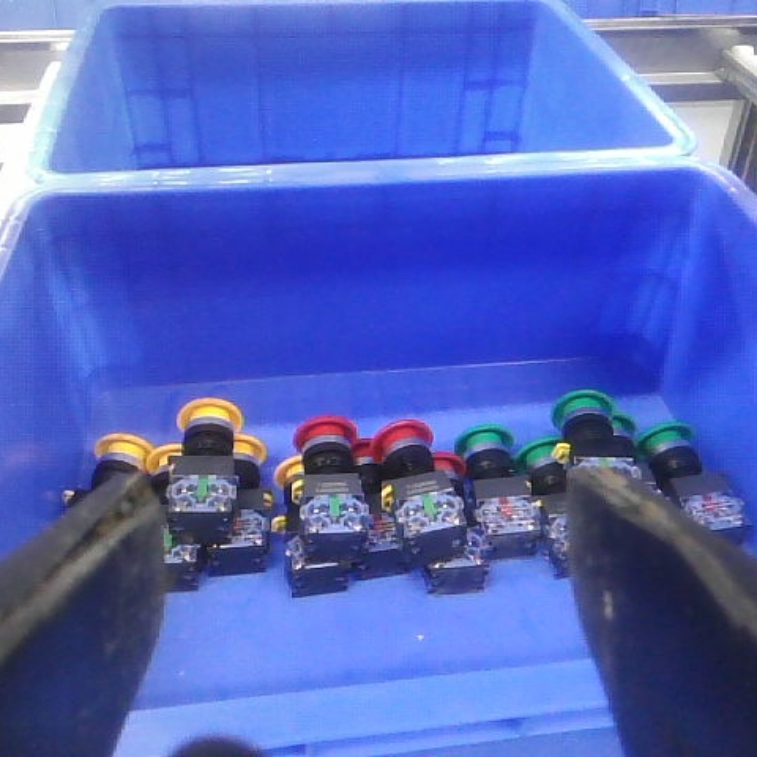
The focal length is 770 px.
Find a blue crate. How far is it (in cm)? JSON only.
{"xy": [194, 85], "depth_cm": 72.9}
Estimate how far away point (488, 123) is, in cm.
78.5
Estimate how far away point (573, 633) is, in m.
0.418
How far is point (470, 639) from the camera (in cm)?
41.4
